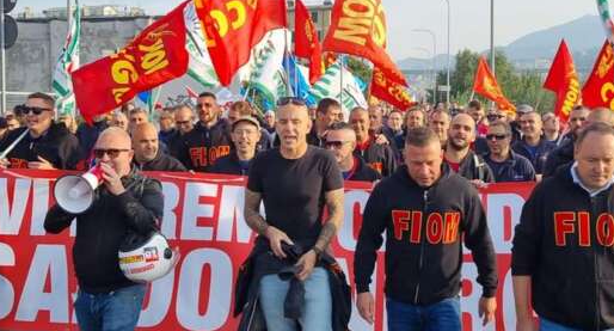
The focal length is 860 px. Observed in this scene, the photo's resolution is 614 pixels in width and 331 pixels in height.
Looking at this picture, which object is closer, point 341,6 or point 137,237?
point 137,237

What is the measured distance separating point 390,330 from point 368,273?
31cm

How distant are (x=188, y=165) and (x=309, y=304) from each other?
4449 mm

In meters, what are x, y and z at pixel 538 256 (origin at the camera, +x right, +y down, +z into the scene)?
(1.04, 0.41, 3.93)

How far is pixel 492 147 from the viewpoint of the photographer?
23.1 ft

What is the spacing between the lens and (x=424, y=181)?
4.23 meters

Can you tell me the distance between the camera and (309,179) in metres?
4.54

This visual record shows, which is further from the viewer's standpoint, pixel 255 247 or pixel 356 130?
pixel 356 130

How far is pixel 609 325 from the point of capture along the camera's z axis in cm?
374

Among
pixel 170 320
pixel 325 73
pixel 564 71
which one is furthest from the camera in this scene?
pixel 325 73

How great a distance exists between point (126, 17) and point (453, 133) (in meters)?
53.5

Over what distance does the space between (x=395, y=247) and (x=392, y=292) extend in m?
0.22

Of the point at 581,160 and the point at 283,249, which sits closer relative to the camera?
the point at 581,160

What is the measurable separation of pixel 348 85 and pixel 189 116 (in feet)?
32.4

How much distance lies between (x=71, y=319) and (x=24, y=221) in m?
0.85

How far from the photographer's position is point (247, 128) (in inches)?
264

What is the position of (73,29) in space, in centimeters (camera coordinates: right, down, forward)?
(-343, -200, 1261)

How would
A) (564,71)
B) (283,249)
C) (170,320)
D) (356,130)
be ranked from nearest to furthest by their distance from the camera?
(283,249)
(170,320)
(356,130)
(564,71)

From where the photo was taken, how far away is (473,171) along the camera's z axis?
6398mm

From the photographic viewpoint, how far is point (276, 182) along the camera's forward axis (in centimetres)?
456

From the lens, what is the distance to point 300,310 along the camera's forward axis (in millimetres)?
4436

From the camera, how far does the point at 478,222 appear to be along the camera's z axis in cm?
430

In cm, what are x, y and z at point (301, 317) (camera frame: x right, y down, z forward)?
(-3, 79, 449)
